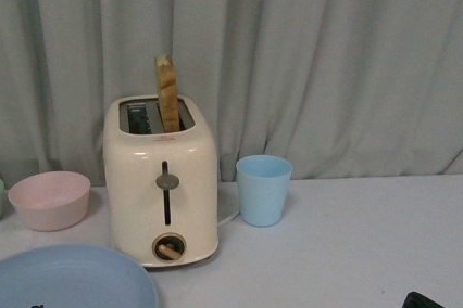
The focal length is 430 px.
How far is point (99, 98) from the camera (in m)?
0.64
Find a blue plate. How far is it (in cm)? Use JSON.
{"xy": [98, 295], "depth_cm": 49.2}
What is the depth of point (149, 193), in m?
0.47
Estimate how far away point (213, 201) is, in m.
0.51
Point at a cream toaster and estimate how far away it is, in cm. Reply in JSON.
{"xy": [161, 174], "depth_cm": 46.6}
